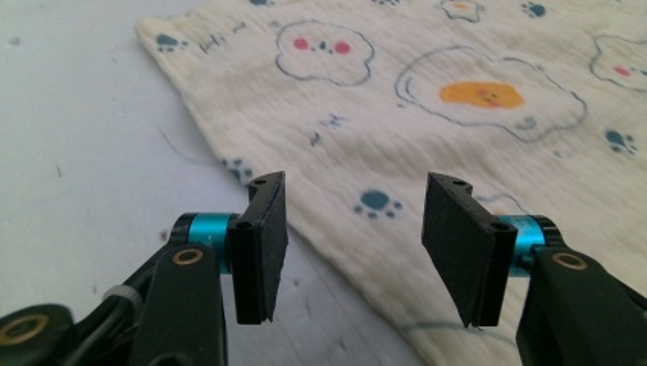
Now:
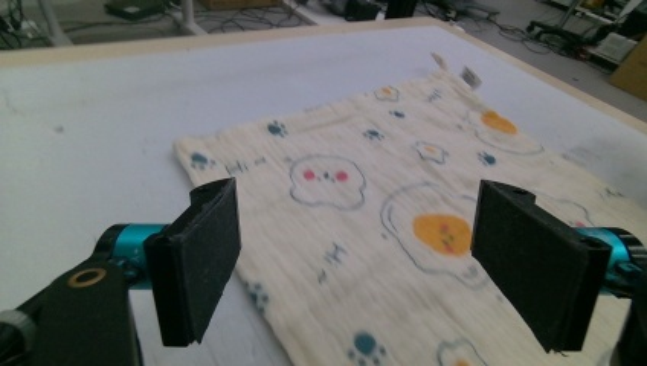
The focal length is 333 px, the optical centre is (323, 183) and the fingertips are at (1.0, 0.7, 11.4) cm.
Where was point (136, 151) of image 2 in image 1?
[97, 45]
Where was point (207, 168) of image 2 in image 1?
[177, 50]
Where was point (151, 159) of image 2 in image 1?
[114, 52]
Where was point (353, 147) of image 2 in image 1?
[358, 15]
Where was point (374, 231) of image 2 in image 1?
[387, 102]
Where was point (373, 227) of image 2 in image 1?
[384, 100]
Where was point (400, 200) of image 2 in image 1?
[421, 70]
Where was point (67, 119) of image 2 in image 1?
[23, 30]
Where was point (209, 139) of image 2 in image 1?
[178, 18]
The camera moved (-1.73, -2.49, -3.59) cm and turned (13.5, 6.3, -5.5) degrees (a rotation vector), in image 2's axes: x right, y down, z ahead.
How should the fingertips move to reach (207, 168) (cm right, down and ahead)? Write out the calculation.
In image 1: (177, 50)
Lens distortion: small
With the camera's turn undone = (177, 50) rotated by (-13.5, -6.3, 5.5) degrees = (153, 116)
Shift in x = 153 - 207 = -54 px
Pixels from centre = 153 - 323 = -170 px
Depth = (focal length * move right - pixels from centre * move ahead) / shift = (333 * (-1.73) - (-170) * (-3.59)) / (-54) = (-576.09 - 610.3) / (-54) = -1186.39 / (-54) = 22.0 cm
Right of the camera = (x - centre x) * depth / focal length = (207 - 323) * 22.0 / 333 = -7.7 cm
Down from the camera = (y - centre y) * depth / focal length = (168 - 183) * 22.0 / 333 = -1.0 cm
Offset = (right, down, depth) - fingertips = (-7.7, -1.0, 22.0) - (1.0, 0.7, 11.4) = (-8.7, -1.7, 10.6) cm
Would closing now pinch that exact spot? no
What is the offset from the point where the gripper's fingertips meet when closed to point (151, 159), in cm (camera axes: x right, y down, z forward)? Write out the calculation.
In image 1: (114, 52)
Lens distortion: small
With the camera's turn undone = (114, 52) rotated by (-13.5, -6.3, 5.5) degrees = (87, 109)
Shift in x = 87 - 151 = -64 px
Pixels from centre = 87 - 323 = -236 px
Depth = (focal length * move right - pixels from centre * move ahead) / shift = (333 * (-1.73) - (-236) * (-3.59)) / (-64) = (-576.09 - 847.24) / (-64) = -1423.33 / (-64) = 22.2 cm
Right of the camera = (x - centre x) * depth / focal length = (151 - 323) * 22.2 / 333 = -11.5 cm
Down from the camera = (y - centre y) * depth / focal length = (159 - 183) * 22.2 / 333 = -1.6 cm
Offset = (right, down, depth) - fingertips = (-11.5, -1.6, 22.2) - (1.0, 0.7, 11.4) = (-12.5, -2.3, 10.8) cm
Would closing now pinch that exact spot? no
